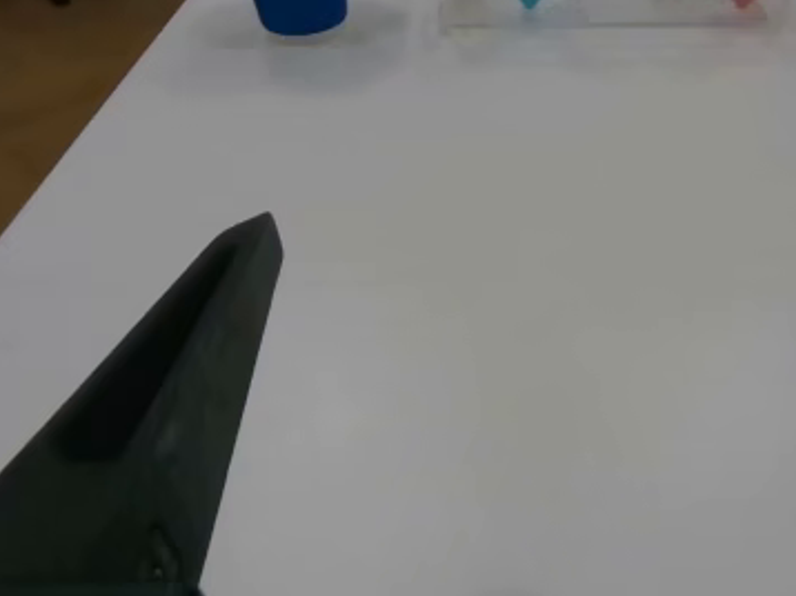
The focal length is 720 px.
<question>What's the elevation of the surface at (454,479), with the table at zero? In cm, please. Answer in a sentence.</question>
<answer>It's 0.0 cm up.</answer>
